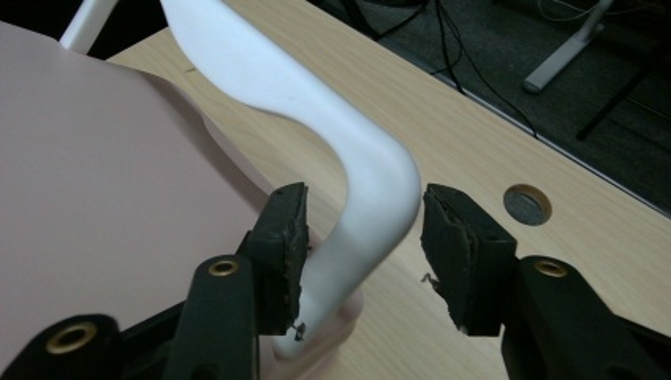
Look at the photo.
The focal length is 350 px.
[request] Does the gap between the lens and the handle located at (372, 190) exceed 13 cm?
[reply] nope
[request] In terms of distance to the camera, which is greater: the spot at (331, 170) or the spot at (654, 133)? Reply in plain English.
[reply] The spot at (654, 133), it's more distant.
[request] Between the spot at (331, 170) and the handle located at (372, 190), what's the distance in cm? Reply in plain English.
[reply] Approximately 29.5 cm.
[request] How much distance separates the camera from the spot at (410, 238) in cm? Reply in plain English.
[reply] Roughly 34.6 cm.
